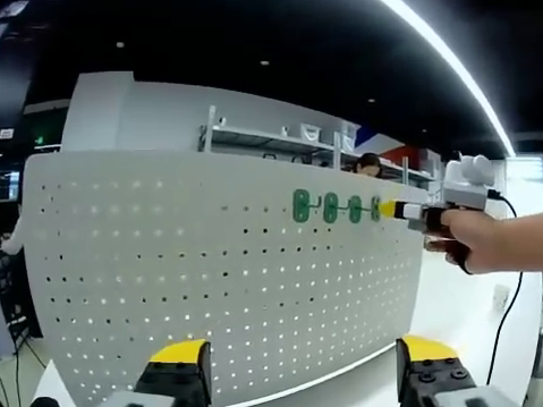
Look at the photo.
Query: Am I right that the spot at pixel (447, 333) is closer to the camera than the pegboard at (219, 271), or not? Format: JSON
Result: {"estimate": false}
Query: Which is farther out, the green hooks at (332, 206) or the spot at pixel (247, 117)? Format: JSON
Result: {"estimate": "spot at pixel (247, 117)"}
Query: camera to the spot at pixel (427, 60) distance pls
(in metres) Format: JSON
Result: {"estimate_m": 1.963}
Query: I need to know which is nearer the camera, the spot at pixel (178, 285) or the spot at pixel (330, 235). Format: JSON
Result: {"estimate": "spot at pixel (178, 285)"}
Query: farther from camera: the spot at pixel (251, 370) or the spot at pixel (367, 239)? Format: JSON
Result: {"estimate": "spot at pixel (367, 239)"}
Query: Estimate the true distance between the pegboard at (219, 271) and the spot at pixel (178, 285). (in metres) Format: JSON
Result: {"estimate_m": 0.052}
